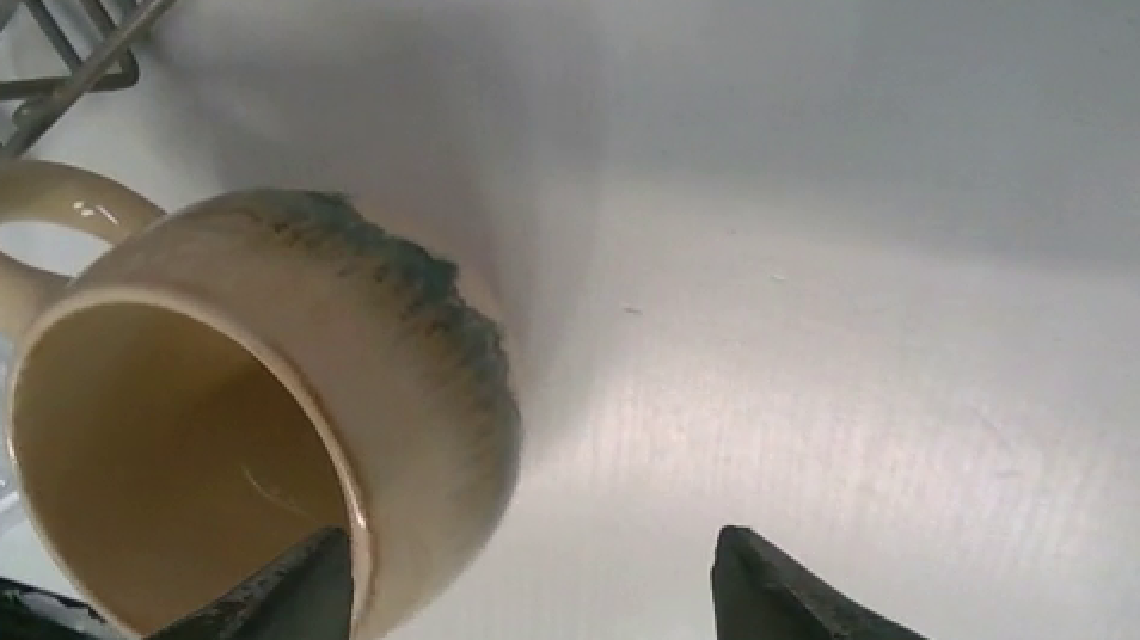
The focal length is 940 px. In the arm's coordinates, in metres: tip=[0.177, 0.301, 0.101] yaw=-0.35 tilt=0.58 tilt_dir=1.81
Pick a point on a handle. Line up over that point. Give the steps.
Handle: at (3, 290)
Spot straight below the gripper: (662, 352)
Offset right in the image ≈ -0.120 m
Offset up in the image ≈ 0.025 m
Image right, in the arm's axes = (cos(yaw), sin(yaw)) = (cos(-0.35), sin(-0.35)) = (0.939, -0.343)
Image up, in the arm's axes = (-sin(yaw), cos(yaw)) = (0.343, 0.939)
Move = offset right * image right + offset up * image up = -0.120 * (0.939, -0.343) + 0.025 * (0.343, 0.939) = (-0.104, 0.065) m
Goal = tip + move = (0.177, 0.301) + (-0.104, 0.065) = (0.073, 0.366) m
Length of the move = sqrt((-0.104)^2 + 0.065^2) = 0.123 m
Already lined up (within 0.02 m)? 0.123 >= 0.02, so no
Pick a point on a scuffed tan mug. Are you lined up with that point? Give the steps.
Scuffed tan mug: at (216, 421)
Spot straight below the gripper: (662, 352)
Offset right in the image ≈ -0.097 m
Offset up in the image ≈ -0.013 m
Image right, in the arm's axes = (cos(yaw), sin(yaw)) = (cos(-0.35), sin(-0.35)) = (0.939, -0.343)
Image up, in the arm's axes = (-sin(yaw), cos(yaw)) = (0.343, 0.939)
Move = offset right * image right + offset up * image up = -0.097 * (0.939, -0.343) + (-0.013) * (0.343, 0.939) = (-0.096, 0.021) m
Goal = tip + move = (0.177, 0.301) + (-0.096, 0.021) = (0.081, 0.322) m
Length of the move = sqrt((-0.096)^2 + 0.021^2) = 0.098 m
Lined up (within 0.02 m)? 0.098 >= 0.02, so no
